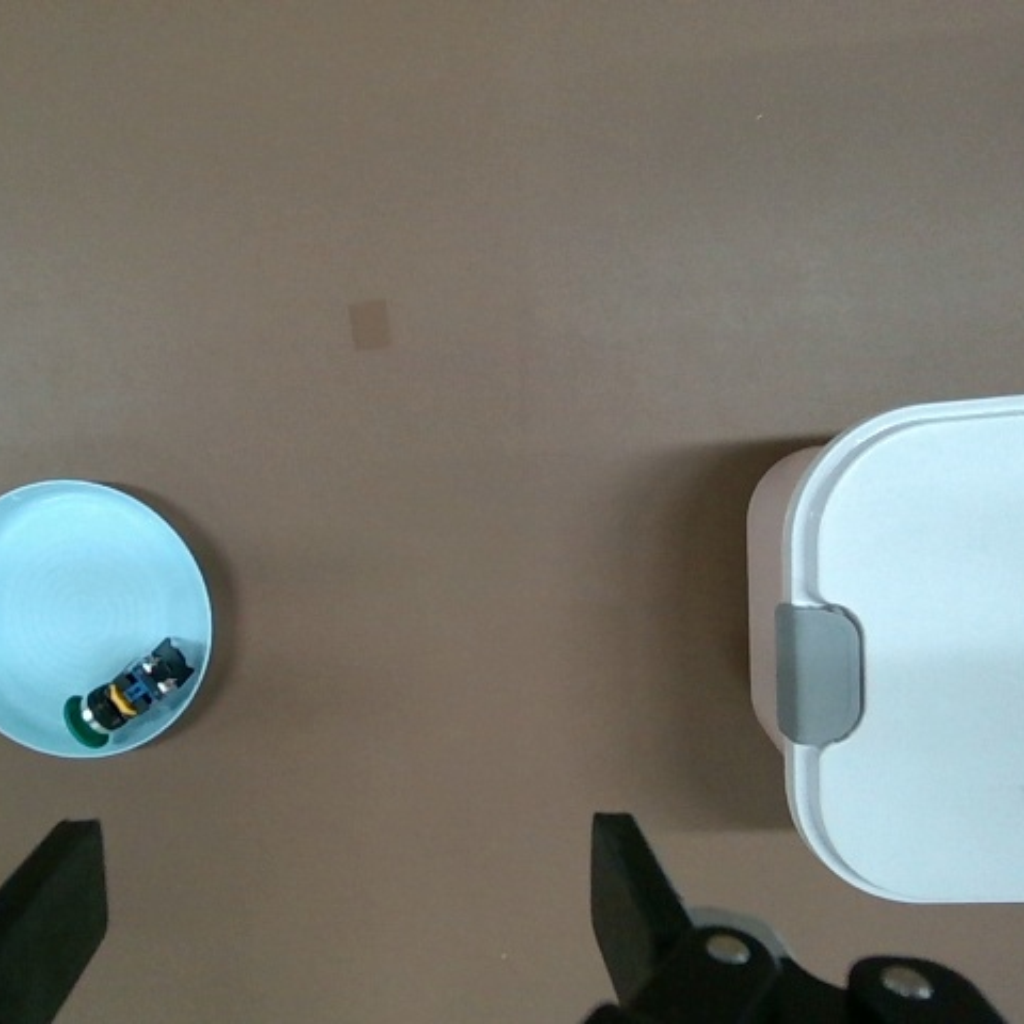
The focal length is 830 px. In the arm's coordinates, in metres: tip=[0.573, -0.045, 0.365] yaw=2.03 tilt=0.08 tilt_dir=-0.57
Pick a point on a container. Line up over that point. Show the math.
Container: pixel (933, 662)
Where the gripper would land: (427, 543)
Gap right in the image: about 0.239 m
Gap up in the image: about -0.033 m
Image right, in the arm's axes = (cos(yaw), sin(yaw)) = (cos(2.03), sin(2.03)) = (-0.443, 0.896)
Image up, in the arm's axes = (-sin(yaw), cos(yaw)) = (-0.896, -0.443)
Move = gap right * image right + gap up * image up = 0.239 * (-0.443, 0.896) + (-0.033) * (-0.896, -0.443) = (-0.076, 0.229) m
New position = tip + move = (0.573, -0.045) + (-0.076, 0.229) = (0.497, 0.184) m
Distance to move = sqrt((-0.076)^2 + 0.229^2) = 0.241 m
Already lined up (within 0.02 m)? 0.241 >= 0.02, so no
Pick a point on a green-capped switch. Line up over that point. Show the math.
Green-capped switch: pixel (133, 694)
Where the gripper would land: (427, 543)
Gap right in the image: about -0.184 m
Gap up in the image: about -0.088 m
Image right, in the arm's axes = (cos(yaw), sin(yaw)) = (cos(2.03), sin(2.03)) = (-0.443, 0.896)
Image up, in the arm's axes = (-sin(yaw), cos(yaw)) = (-0.896, -0.443)
Move = gap right * image right + gap up * image up = -0.184 * (-0.443, 0.896) + (-0.088) * (-0.896, -0.443) = (0.160, -0.126) m
New position = tip + move = (0.573, -0.045) + (0.160, -0.126) = (0.733, -0.171) m
Distance to move = sqrt(0.160^2 + (-0.126)^2) = 0.204 m
Already lined up (within 0.02 m)? 0.204 >= 0.02, so no
